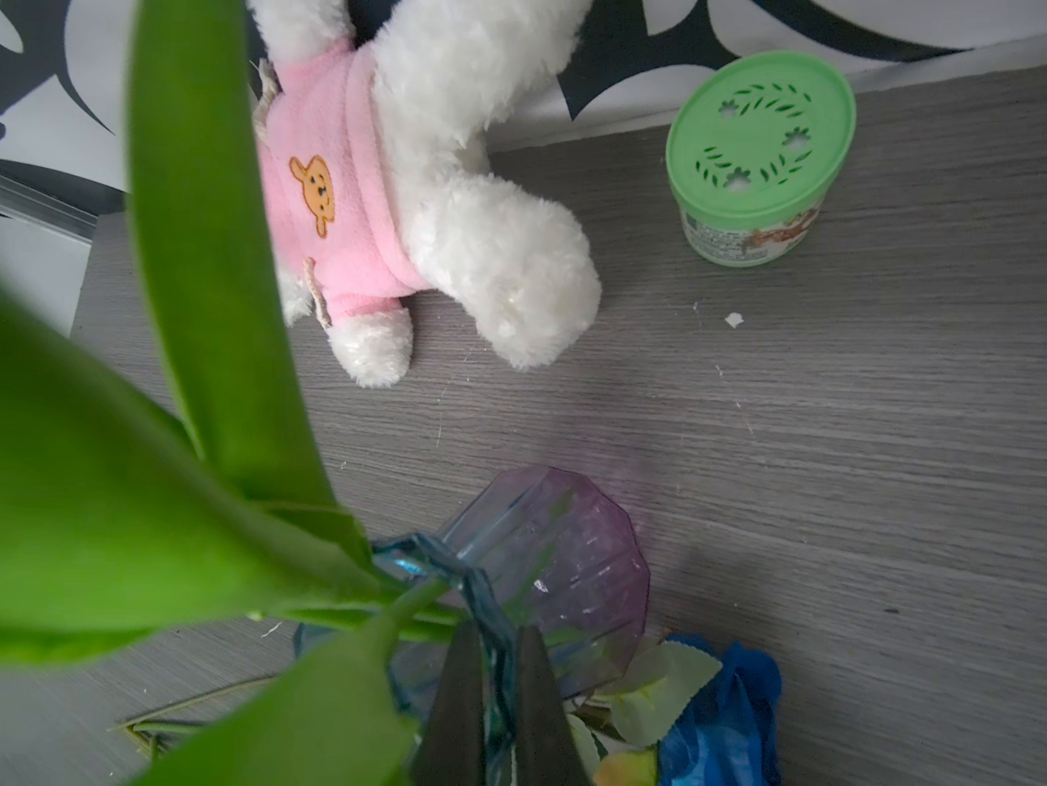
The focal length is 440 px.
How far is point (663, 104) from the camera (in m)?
0.26
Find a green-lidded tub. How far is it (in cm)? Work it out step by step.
Position in the image: (762, 132)
Endpoints: (677, 116), (826, 190)
Apparent span = sqrt((826 - 677)**2 + (190 - 116)**2) = 166 px
Actual span ~ 6.8 cm
Depth = focal length * actual span / apparent span = 440 * 6.8 / 166 = 18.0 cm
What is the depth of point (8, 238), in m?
0.51
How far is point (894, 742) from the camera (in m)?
0.17
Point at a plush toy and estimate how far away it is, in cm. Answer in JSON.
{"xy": [390, 211], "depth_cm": 22.8}
